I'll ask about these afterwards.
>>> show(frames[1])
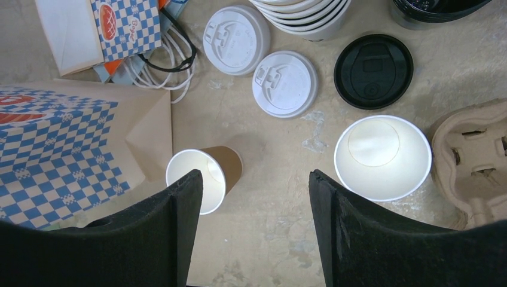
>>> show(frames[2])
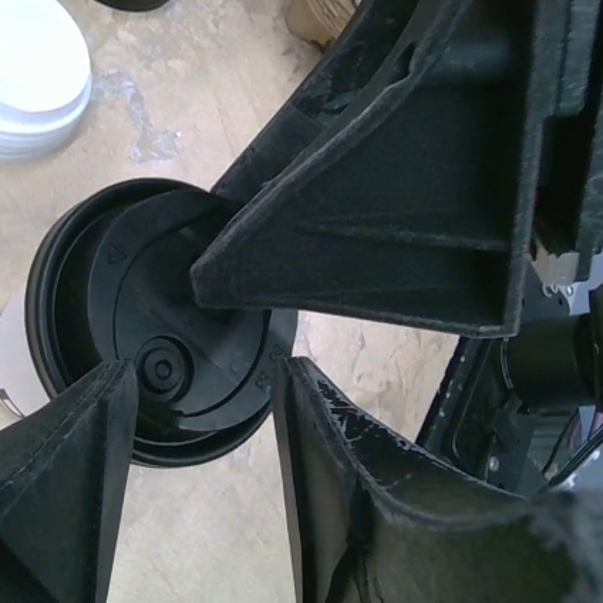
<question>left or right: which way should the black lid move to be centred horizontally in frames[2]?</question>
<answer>Right</answer>
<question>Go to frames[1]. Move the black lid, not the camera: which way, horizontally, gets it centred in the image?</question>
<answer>Left</answer>
